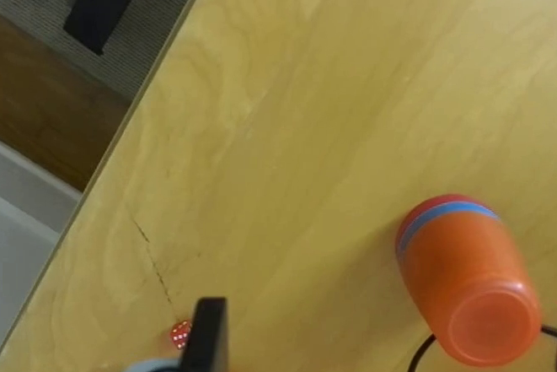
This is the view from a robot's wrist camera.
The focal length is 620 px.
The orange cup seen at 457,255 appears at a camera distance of 34.7 cm.
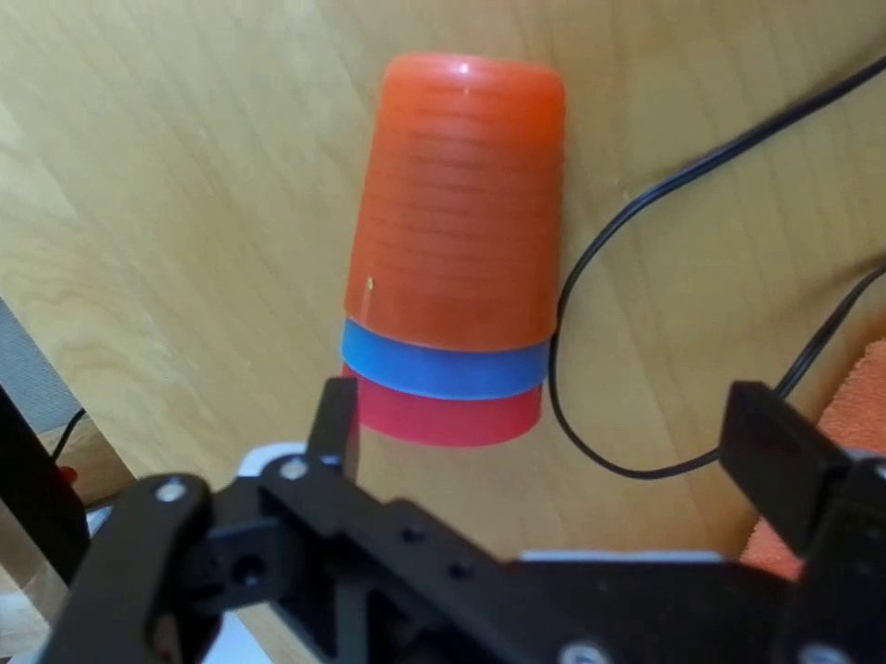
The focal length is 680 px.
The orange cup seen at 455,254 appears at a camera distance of 20.3 cm.
